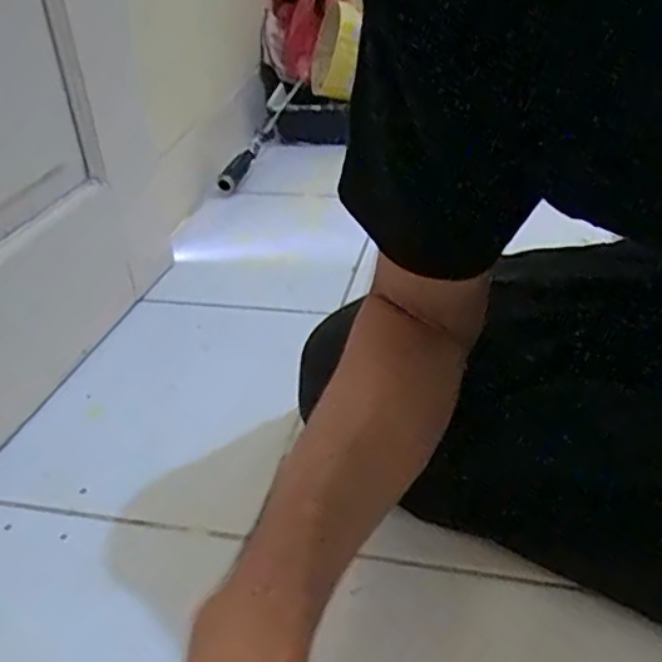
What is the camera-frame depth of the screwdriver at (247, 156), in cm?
107.2
